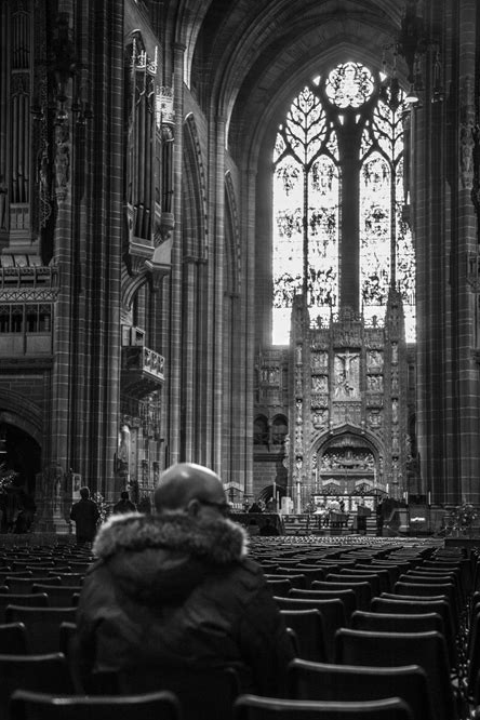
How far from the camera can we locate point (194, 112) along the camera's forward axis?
5176cm

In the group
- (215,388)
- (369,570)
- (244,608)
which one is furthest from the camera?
(215,388)

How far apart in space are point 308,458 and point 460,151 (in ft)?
78.2

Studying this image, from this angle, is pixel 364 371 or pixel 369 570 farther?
pixel 364 371

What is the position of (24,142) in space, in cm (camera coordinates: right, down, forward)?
(-657, -663, 3585)

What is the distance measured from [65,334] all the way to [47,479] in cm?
434

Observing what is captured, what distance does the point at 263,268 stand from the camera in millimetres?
61849

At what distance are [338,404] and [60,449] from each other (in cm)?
2477

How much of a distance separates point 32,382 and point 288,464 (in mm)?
23587

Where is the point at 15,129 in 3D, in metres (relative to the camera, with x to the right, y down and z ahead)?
(-6.79, -6.99, 35.66)

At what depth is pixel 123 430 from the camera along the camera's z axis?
1578 inches

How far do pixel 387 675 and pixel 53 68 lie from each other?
31226mm

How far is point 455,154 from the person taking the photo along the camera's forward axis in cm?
3621

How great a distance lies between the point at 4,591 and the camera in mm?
8813

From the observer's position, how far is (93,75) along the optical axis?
36.8m

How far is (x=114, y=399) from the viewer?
118ft

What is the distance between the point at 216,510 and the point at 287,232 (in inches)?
2289

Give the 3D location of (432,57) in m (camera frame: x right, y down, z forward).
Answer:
(5.94, -9.30, 36.29)

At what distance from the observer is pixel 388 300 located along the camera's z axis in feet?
187

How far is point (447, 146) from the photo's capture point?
36621 mm

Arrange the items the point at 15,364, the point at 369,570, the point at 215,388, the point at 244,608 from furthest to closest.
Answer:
the point at 215,388, the point at 15,364, the point at 369,570, the point at 244,608

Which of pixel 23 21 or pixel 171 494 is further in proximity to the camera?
pixel 23 21
